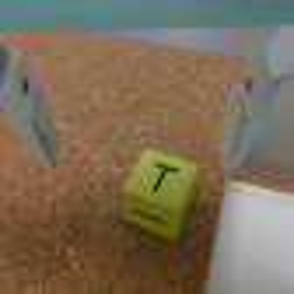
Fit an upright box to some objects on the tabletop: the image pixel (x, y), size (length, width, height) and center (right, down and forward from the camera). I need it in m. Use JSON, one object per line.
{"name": "yellow letter cube", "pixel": [159, 190], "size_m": [0.036, 0.034, 0.034], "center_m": [0.009, 0.029, 0.221]}

